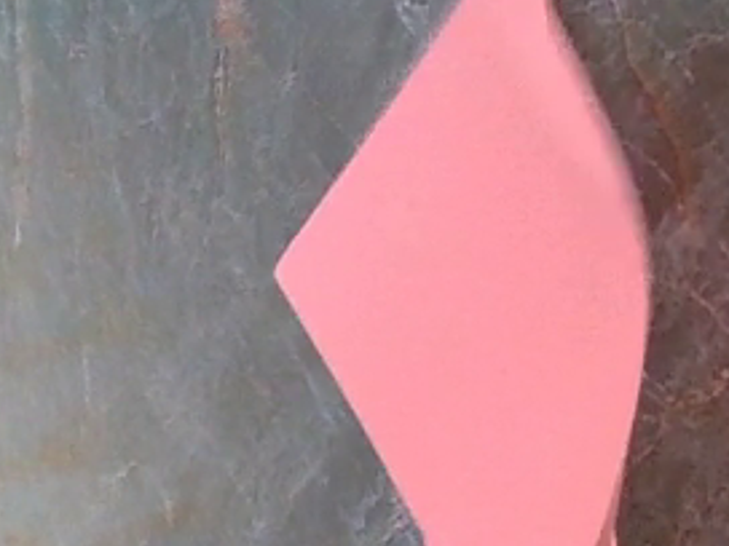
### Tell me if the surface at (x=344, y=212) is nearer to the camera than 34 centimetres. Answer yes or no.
Yes.

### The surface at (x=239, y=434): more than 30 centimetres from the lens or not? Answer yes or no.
No.

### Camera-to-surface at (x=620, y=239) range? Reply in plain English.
The depth is 11.7 centimetres.

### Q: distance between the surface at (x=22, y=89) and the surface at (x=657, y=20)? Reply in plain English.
approx 22.4 centimetres

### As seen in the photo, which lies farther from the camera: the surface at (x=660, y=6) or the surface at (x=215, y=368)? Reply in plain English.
The more distant is the surface at (x=215, y=368).

